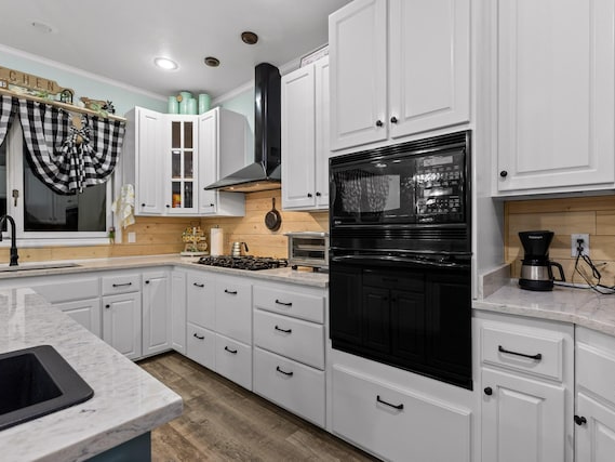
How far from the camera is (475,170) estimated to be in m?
1.41

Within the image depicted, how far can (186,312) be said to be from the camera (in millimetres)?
3044

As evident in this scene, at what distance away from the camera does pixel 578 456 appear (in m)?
1.14

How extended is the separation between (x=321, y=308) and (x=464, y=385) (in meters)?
0.81

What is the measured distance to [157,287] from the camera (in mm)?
3132

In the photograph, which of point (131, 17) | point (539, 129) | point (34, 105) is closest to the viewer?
point (539, 129)

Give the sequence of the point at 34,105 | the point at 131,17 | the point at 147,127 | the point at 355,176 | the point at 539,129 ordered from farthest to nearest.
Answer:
the point at 147,127 > the point at 34,105 > the point at 131,17 > the point at 355,176 > the point at 539,129

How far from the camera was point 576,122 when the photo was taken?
1.35 meters

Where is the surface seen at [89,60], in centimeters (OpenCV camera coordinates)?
(-189, -148, 303)

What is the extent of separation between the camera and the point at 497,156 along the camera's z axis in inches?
60.8

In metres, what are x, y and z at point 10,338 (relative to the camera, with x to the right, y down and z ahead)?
(-0.81, 0.29, 0.96)

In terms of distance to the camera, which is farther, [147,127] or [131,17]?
[147,127]

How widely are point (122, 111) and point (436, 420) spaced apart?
12.4 feet

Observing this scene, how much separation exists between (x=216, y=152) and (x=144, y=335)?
5.92 feet

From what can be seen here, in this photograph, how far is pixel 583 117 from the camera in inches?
52.6

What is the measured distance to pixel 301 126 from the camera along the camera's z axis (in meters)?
2.38

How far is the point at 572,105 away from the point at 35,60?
3.90 metres

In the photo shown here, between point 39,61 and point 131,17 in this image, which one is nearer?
point 131,17

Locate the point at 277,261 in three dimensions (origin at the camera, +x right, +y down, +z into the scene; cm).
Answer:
(-25, 25, 283)

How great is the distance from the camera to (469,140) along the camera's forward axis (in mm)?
1420

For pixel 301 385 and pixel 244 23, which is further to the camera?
pixel 244 23

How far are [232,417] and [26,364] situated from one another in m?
1.63

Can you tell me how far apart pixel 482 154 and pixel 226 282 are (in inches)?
75.7
